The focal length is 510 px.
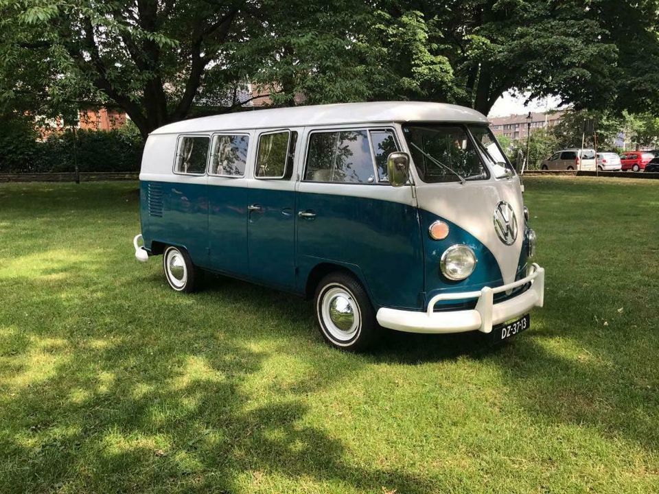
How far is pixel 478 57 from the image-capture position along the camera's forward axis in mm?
18703

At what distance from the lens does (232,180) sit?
568 centimetres

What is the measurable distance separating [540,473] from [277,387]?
1.98 m

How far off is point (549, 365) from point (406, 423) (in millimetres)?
1583

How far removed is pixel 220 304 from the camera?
6.23 metres

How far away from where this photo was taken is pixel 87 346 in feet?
16.2

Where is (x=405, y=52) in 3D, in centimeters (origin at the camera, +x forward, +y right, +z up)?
(1814, 269, 691)

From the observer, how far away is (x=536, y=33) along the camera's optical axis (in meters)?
17.3

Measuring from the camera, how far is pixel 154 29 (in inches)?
593

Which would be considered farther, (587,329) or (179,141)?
(179,141)

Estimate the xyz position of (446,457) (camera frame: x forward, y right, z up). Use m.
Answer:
(3.18, 0.73, -1.31)

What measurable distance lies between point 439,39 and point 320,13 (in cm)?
910

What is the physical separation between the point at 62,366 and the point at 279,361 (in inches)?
74.6

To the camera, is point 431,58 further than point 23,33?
Yes

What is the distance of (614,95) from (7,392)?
68.5 ft

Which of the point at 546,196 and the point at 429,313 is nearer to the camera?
the point at 429,313

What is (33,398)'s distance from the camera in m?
3.92

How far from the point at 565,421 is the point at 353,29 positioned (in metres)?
13.6

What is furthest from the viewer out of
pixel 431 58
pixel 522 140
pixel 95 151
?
pixel 522 140

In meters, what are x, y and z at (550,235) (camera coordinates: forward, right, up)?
(10.25, 4.42, 0.23)

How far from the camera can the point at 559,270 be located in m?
7.48

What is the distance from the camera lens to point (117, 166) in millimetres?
28672

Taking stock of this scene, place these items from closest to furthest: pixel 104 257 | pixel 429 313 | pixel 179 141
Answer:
pixel 429 313 → pixel 179 141 → pixel 104 257
